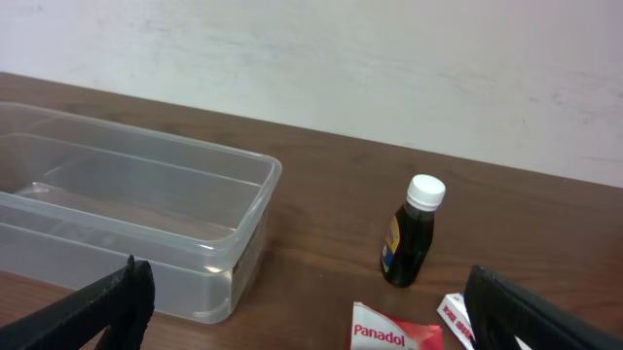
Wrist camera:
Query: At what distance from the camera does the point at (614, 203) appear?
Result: 20.6 inches or so.
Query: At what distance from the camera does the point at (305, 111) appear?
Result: 23.4 inches or so.
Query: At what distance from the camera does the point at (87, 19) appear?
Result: 22.5 inches or so.
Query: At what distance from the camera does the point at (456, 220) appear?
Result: 16.9 inches or so.
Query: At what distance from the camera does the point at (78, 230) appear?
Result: 8.2 inches or so.
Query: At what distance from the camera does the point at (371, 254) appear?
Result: 14.0 inches or so.
